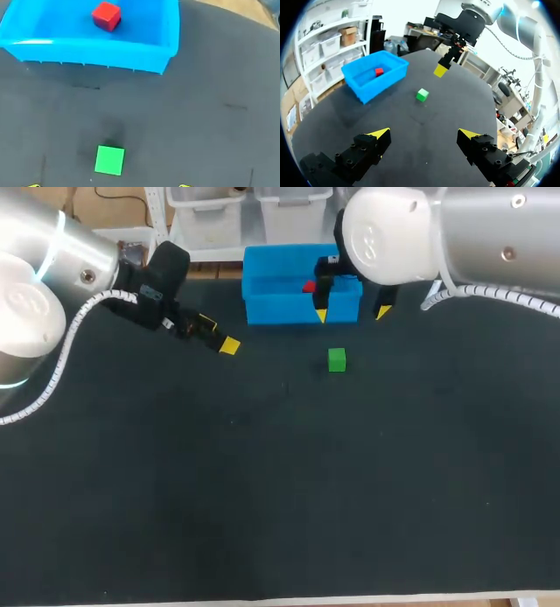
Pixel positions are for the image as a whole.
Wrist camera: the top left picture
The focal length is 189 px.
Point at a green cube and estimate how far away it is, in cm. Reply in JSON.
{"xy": [107, 160], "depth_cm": 20.2}
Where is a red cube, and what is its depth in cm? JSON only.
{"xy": [106, 15], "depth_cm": 22.1}
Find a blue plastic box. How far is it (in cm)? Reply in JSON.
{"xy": [88, 56], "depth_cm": 21.9}
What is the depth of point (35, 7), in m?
0.249
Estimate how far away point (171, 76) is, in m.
0.238
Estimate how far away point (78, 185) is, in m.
0.228
